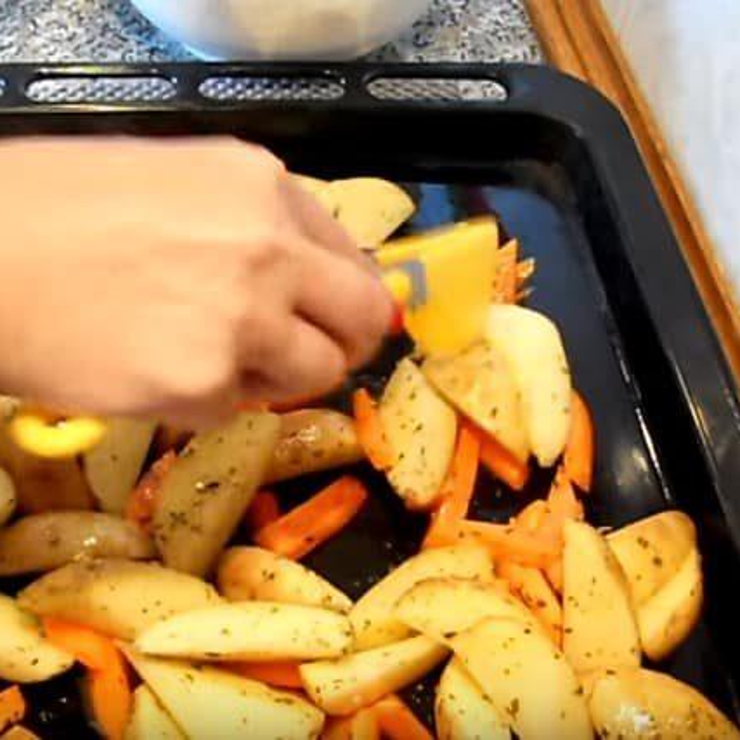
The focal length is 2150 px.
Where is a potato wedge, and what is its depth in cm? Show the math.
Location: (248, 633)
Opposite edges: (139, 636), (350, 631)
Size in the image = √((350 - 139)² + (636 - 631)²) = 211 px
True size ≈ 8.3 cm
Distance = focal length × true size / size in the image = 2150 × 8.3 / 211 = 84.6 cm
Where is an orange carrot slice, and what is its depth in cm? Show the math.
Location: (456, 489)
Opposite edges: (437, 546), (475, 430)
Size in the image = √((475 - 437)² + (546 - 430)²) = 122 px
True size ≈ 5.2 cm
Distance = focal length × true size / size in the image = 2150 × 5.2 / 122 = 91.6 cm
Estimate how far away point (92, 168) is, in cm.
65.1
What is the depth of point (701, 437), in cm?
91.1
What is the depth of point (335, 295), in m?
0.69
